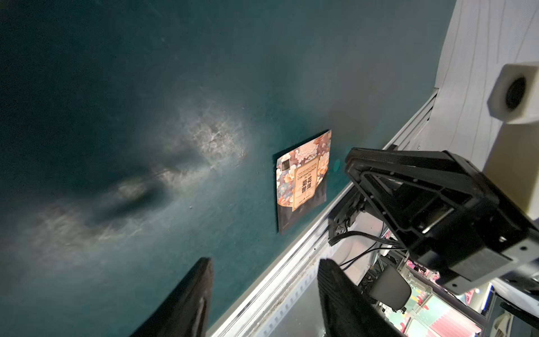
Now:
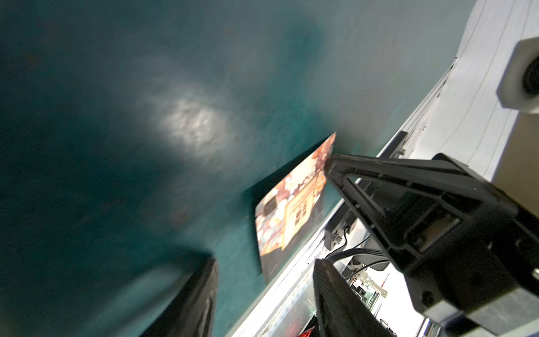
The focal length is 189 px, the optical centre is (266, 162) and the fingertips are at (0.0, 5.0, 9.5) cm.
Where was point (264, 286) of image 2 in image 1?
[281, 247]
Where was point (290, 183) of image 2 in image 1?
[298, 154]
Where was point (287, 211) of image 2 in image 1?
[296, 175]
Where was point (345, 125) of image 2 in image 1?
[337, 127]
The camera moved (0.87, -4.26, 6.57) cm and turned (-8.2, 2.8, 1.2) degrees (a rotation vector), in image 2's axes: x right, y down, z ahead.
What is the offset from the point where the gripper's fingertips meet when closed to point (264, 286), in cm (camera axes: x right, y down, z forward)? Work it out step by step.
Same point in image 1: (281, 247)
Lens distortion: small
Without the rotation = (281, 247) rotated by (8.2, -2.8, -1.2) degrees = (273, 216)
Shift in y = 216 - 286 = -70 px
Pixels from centre = 216 - 162 = 54 px
Depth = (focal length · move down - pixels from centre · move ahead) / shift = (189 · (-4.26) - 54 · 6.57) / (-70) = (-805.14 - 354.78) / (-70) = -1159.92 / (-70) = 16.6 cm
Right of the camera ≈ -0.1 cm
Down from the camera ≈ 10.2 cm
From the fingertips = (right, down, depth) - fingertips = (-0.1, 10.2, 16.6) - (0.0, 5.0, 9.5) = (-0.1, 5.2, 7.1) cm
Is that point where the fingertips would close? no
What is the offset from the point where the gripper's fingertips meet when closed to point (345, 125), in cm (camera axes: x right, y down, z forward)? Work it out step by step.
Same point in image 1: (337, 127)
Lens distortion: small
Without the rotation = (337, 127) rotated by (8.2, -2.8, -1.2) degrees = (328, 97)
Shift in y = 97 - 125 = -28 px
Pixels from centre = 97 - 162 = -65 px
Depth = (focal length · move down - pixels from centre · move ahead) / shift = (189 · (-4.26) - (-65) · 6.57) / (-28) = (-805.14 - (-427.05)) / (-28) = -378.09 / (-28) = 13.5 cm
Right of the camera = (x - centre x) · depth / focal length = (345 - 266) · 13.5 / 189 = 5.6 cm
Down from the camera = (y - centre y) · depth / focal length = (125 - 162) · 13.5 / 189 = -2.6 cm
From the fingertips = (right, down, depth) - fingertips = (5.6, -2.6, 13.5) - (0.0, 5.0, 9.5) = (5.6, -7.6, 4.0) cm
Is that point where the fingertips would close? no
